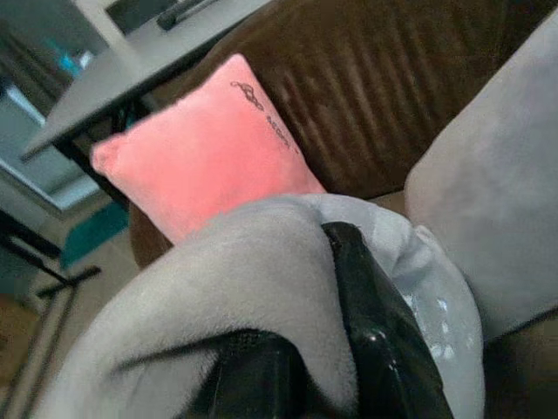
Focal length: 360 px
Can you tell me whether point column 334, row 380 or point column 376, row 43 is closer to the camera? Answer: Point column 334, row 380
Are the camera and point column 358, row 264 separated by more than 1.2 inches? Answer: Yep
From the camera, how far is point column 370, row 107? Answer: About 23.6 inches
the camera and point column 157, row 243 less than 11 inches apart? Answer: Nope
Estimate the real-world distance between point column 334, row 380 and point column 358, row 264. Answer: About 0.8 inches
